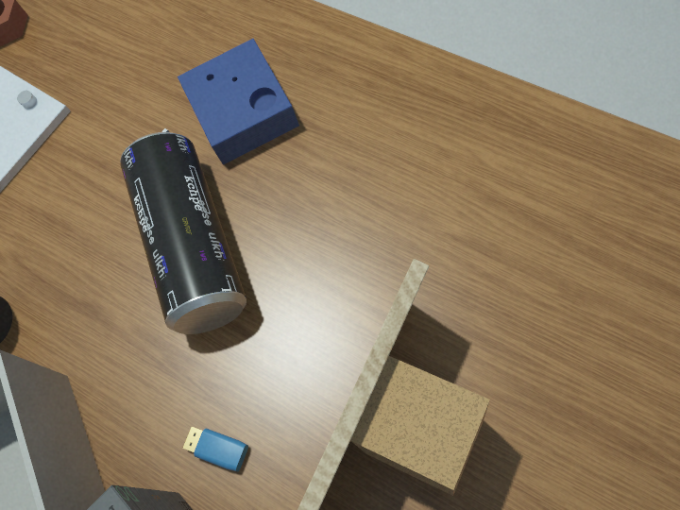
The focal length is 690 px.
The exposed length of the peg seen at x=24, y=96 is 0.3 inches.
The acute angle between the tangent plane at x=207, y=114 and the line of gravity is 90 degrees.
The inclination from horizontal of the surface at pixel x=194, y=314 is 89 degrees.
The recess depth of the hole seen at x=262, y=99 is 0.3 inches.
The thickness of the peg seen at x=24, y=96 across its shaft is 0.5 inches.
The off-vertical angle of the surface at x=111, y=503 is 90 degrees.
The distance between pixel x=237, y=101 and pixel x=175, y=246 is 5.0 inches.
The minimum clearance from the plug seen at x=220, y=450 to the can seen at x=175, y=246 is 2.3 inches.
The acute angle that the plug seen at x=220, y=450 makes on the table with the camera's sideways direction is 20 degrees.
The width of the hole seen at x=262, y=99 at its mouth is 0.8 inches.
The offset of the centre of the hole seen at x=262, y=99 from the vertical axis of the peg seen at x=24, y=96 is 7.9 inches.
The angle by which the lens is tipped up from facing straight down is 23 degrees.
